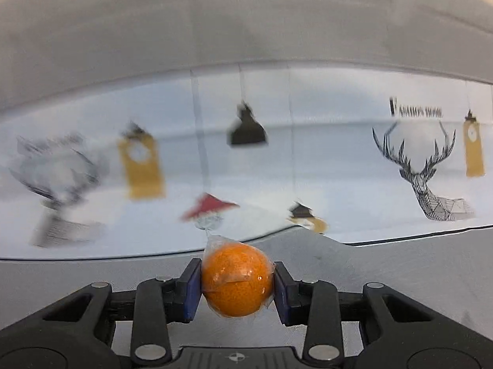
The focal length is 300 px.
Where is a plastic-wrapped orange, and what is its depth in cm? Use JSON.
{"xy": [234, 280], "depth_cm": 11.3}
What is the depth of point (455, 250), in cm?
31.7
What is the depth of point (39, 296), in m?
0.275
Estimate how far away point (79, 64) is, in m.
0.369
